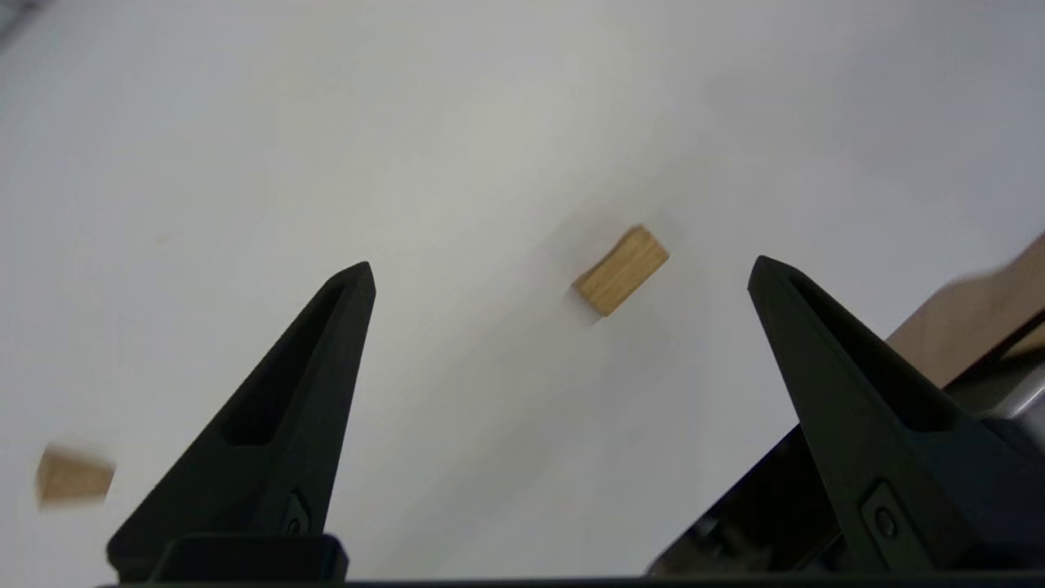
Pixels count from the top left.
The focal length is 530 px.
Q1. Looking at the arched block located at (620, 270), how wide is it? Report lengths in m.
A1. About 0.030 m across.

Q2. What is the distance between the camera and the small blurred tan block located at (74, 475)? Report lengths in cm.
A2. Roughly 35.6 cm from the viewpoint.

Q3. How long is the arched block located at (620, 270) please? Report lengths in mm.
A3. Best guess, 62 mm.

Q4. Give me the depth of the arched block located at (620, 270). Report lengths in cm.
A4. Approximately 34.0 cm.

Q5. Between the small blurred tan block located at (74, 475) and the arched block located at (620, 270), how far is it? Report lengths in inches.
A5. Around 15.5 in, point to point.

